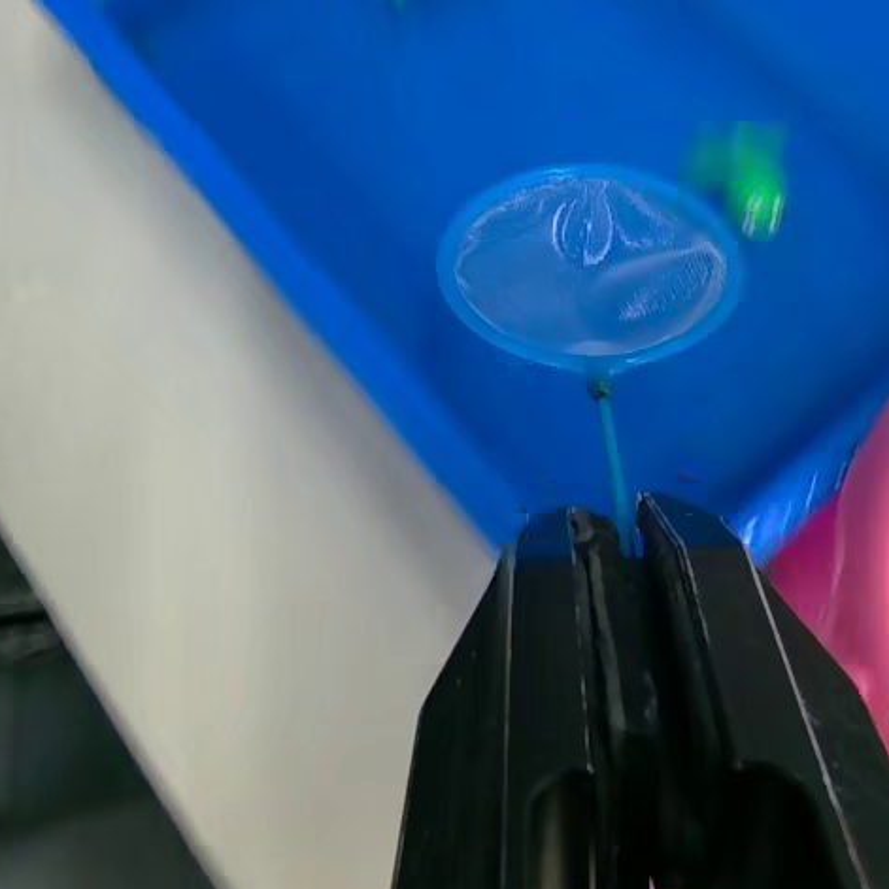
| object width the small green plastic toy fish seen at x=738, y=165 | 3.1 cm |
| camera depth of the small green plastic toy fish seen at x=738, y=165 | 25.4 cm |
